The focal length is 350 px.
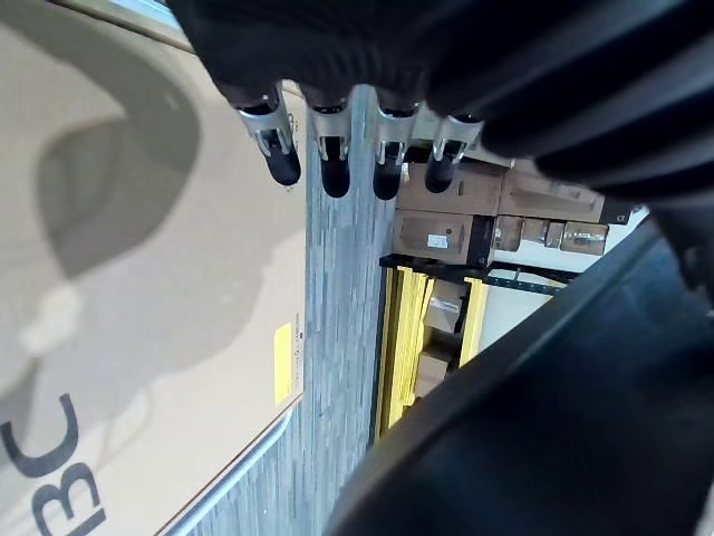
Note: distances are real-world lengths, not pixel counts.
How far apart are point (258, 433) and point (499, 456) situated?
41.4 cm

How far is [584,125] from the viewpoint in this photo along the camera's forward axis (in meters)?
0.074

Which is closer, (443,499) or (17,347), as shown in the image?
(443,499)

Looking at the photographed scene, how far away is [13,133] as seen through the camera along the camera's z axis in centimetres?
18.1

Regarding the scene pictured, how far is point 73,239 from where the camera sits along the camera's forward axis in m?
0.218

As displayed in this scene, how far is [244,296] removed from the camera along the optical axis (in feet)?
1.226

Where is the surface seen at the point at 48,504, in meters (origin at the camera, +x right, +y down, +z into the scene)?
(-0.215, 0.146, 0.230)

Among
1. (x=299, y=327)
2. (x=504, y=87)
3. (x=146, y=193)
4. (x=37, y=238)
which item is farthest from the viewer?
(x=299, y=327)

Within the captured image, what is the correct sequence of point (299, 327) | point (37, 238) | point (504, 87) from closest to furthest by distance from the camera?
point (504, 87) < point (37, 238) < point (299, 327)

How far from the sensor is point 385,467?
0.323ft

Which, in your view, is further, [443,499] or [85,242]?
[85,242]

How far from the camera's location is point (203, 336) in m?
0.331

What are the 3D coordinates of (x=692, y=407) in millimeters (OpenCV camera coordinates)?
(88, 32, 93)

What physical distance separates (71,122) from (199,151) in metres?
0.090

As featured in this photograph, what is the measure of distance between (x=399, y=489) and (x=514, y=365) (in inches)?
1.87

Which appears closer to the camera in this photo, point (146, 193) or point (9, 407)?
point (9, 407)

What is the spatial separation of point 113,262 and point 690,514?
30.7 cm

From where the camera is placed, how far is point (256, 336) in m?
0.405

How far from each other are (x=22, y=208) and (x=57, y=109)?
5.9 cm

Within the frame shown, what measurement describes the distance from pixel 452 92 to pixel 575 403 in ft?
0.328

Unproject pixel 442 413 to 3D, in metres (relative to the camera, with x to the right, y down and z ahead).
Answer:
(0.022, 0.036, 0.099)

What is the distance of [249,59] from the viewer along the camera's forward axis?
0.068 meters

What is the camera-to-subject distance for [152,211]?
0.852 feet
